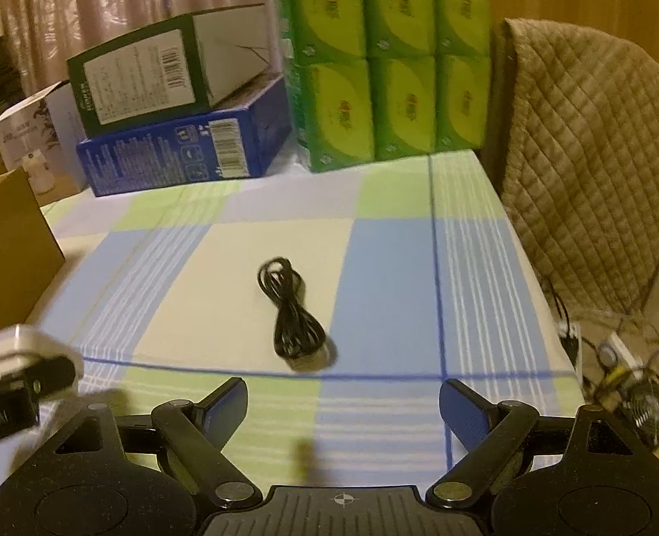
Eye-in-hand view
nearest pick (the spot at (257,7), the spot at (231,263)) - The spot at (231,263).
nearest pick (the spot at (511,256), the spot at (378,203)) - The spot at (511,256).
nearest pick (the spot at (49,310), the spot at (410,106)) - The spot at (49,310).
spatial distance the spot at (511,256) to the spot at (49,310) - 17.5 inches.
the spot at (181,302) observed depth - 11.3 inches.
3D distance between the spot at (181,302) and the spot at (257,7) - 19.3 inches.
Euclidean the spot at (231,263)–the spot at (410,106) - 10.9 inches.
